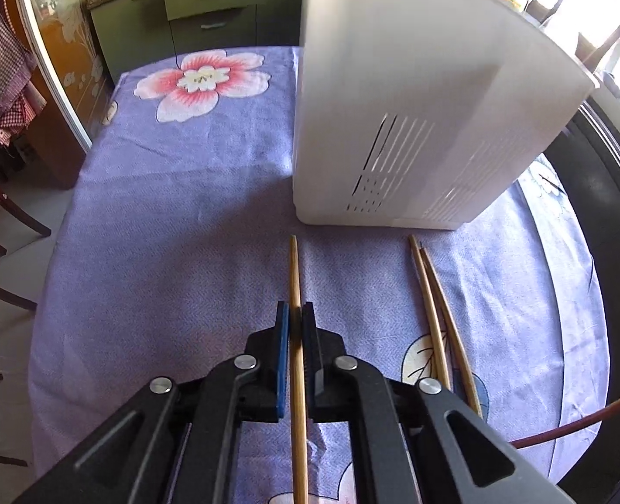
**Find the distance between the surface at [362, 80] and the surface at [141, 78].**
~33.2 cm

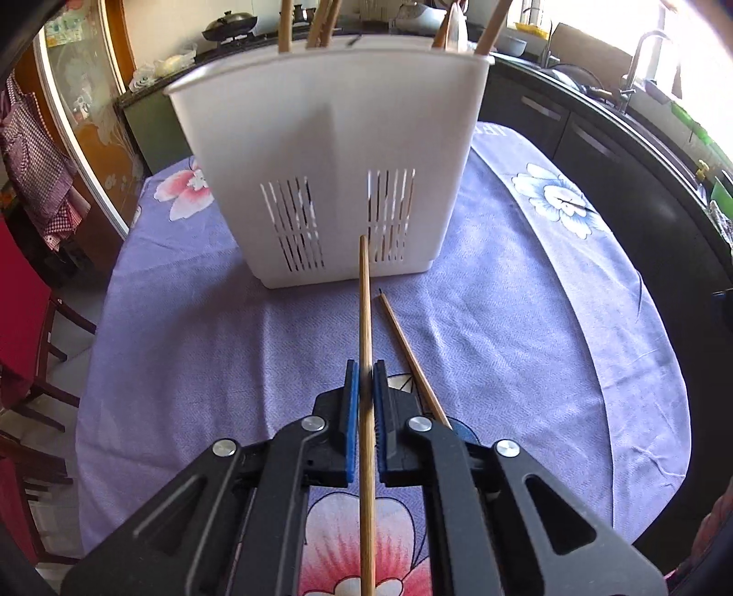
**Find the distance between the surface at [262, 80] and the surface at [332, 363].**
~15.8 cm

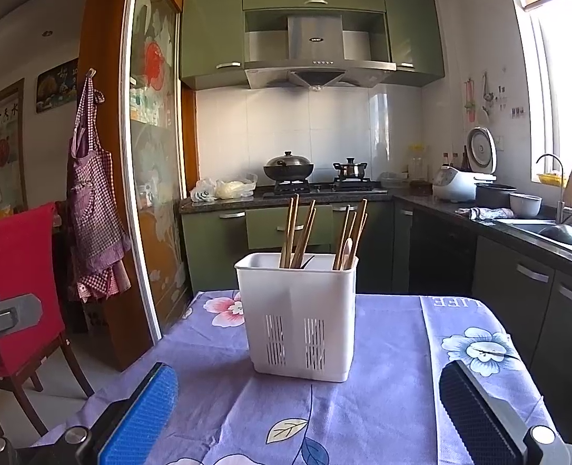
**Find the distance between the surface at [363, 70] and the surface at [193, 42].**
~109.6 cm

